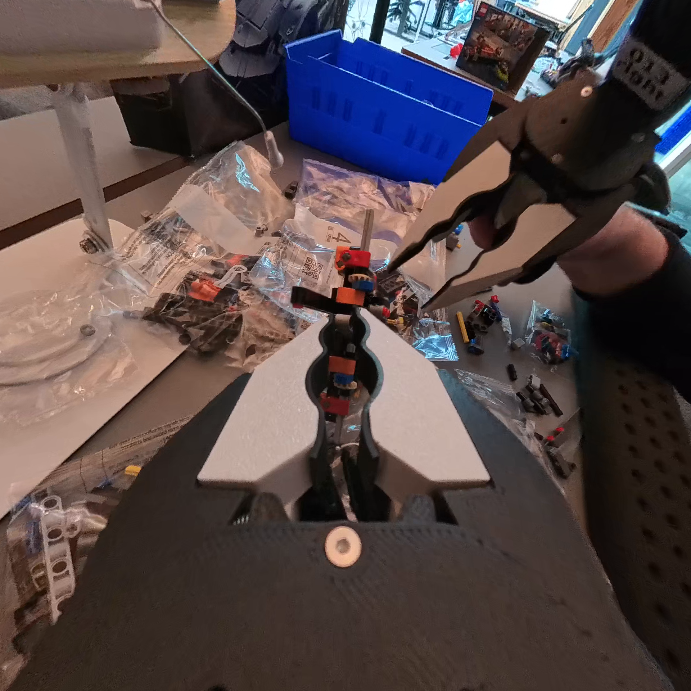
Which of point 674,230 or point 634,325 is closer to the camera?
point 634,325

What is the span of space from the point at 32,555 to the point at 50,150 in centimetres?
39.3

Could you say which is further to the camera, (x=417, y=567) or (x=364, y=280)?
(x=364, y=280)

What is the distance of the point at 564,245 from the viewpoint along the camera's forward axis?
0.175 metres

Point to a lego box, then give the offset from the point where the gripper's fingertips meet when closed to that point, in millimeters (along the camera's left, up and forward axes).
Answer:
(500, 41), offset (-617, 1193, 1000)

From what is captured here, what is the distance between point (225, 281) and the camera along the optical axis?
23.8cm

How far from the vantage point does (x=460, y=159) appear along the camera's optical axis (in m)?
0.190

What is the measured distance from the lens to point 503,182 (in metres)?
0.184

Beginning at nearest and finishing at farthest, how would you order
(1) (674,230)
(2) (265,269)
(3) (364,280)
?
(3) (364,280) → (2) (265,269) → (1) (674,230)

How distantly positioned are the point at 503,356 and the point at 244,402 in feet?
0.928

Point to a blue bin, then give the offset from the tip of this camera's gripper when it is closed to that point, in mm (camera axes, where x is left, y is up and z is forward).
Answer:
[374, 104], offset (-37, 297, 224)

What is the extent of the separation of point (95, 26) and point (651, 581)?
397mm

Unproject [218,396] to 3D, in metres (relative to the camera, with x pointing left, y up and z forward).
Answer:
(0.037, -0.015, 0.085)

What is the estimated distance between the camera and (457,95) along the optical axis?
494mm

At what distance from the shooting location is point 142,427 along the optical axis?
7.27 inches

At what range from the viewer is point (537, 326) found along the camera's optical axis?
32.5 cm

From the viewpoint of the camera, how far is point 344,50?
1.620 ft

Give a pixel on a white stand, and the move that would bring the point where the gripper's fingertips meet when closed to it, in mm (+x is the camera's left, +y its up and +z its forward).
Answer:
[86,180], offset (158, 85, 25)

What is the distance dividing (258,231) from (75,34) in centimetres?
18.8

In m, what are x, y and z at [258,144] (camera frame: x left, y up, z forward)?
(0.125, 0.290, 0.418)
